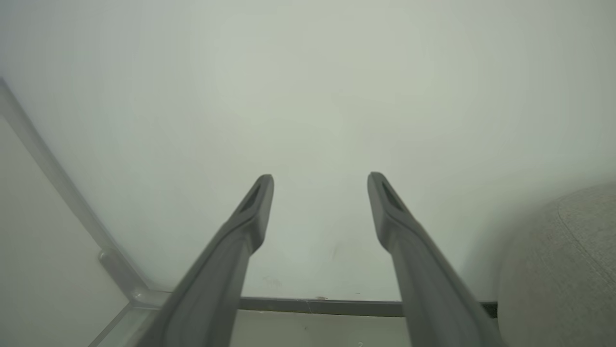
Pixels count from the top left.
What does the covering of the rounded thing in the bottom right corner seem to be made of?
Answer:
Woven grey fabric
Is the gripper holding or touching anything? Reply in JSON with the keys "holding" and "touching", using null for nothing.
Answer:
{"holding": null, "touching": null}
whats closer to the camera the spot at (562,269) or pixel (355,19)
Answer:
The spot at (562,269).
What's the range from the camera to pixel (273,225)?
Answer:
47.2 cm.
Pick the farther one: pixel (45,110) or pixel (510,145).
Answer:
Pixel (45,110).
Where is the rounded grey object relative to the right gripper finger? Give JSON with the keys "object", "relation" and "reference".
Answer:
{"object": "rounded grey object", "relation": "to the right of", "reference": "right gripper finger"}
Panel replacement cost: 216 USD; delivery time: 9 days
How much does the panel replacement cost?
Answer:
The panel replacement costs 216 USD.
What's the distance from my viewpoint to pixel (288,36)?
Answer:
30.5 cm.
